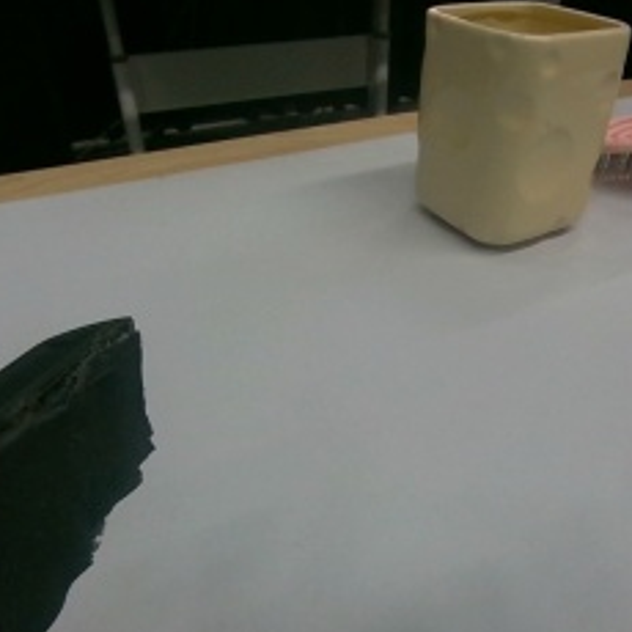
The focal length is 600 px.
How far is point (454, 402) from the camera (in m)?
0.235
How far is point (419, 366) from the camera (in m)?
0.251
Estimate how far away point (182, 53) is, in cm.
158.7
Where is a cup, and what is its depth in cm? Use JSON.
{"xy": [520, 59], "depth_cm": 26.7}
